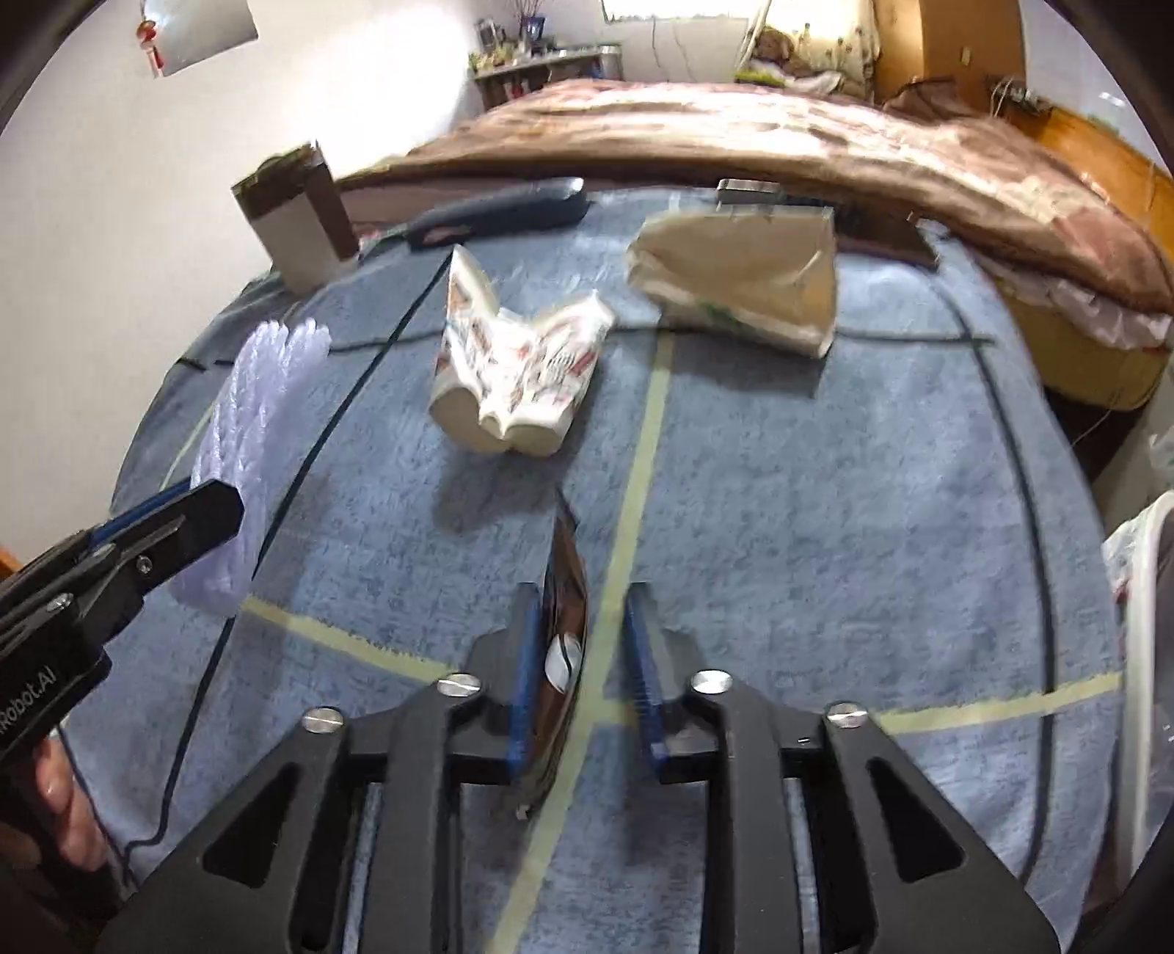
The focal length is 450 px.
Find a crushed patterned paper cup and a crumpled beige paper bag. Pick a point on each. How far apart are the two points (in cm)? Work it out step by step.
Crushed patterned paper cup: pixel (514, 375), depth ≈ 15.7 cm
Crumpled beige paper bag: pixel (742, 279), depth ≈ 16.5 cm
Gap across the image ≈ 10.2 cm
Depth gap = 16.5 - 15.7 = 0.8 cm
Total distance = sqrt(gap across the image^2 + depth gap^2) = sqrt(10.2^2 + 0.8^2) = 10.2 cm
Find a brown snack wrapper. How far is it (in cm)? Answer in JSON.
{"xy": [562, 624], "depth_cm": 11.5}
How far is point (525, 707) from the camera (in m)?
0.08
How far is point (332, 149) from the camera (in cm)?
109.1
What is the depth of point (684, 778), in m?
0.07
